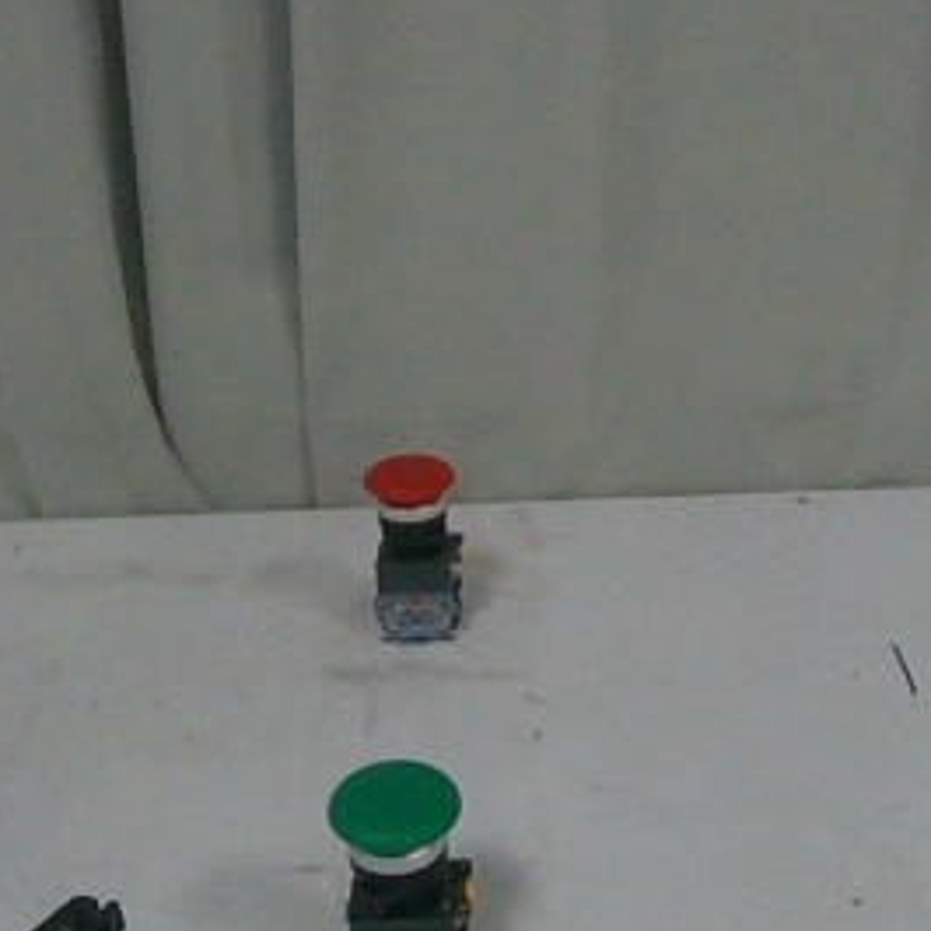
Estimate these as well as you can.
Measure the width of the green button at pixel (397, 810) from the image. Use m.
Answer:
roughly 0.04 m
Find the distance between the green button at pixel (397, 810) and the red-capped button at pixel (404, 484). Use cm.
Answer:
The distance is about 21 cm.
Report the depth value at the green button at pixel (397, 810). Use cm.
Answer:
The camera is 39 cm from the green button at pixel (397, 810).
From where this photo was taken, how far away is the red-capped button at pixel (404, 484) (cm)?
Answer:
Approximately 58 cm.
